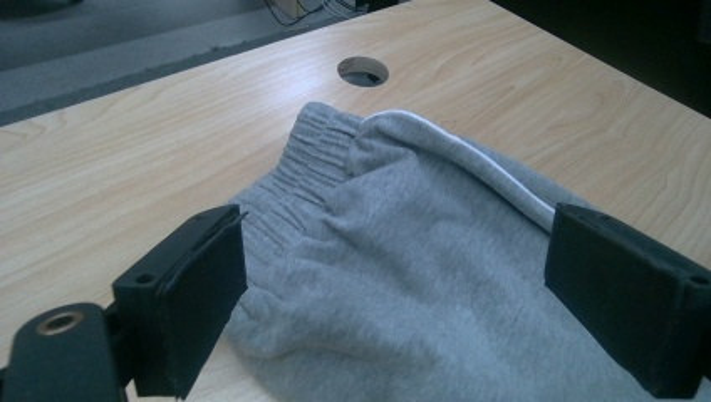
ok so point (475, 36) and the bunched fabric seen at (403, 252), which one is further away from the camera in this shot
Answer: point (475, 36)
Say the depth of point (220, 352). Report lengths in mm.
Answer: 187 millimetres
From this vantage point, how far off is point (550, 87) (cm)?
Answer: 36.5 centimetres
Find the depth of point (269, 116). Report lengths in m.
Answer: 0.297 metres
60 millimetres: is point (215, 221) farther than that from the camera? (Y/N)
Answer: Y
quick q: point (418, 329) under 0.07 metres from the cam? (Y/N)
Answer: N
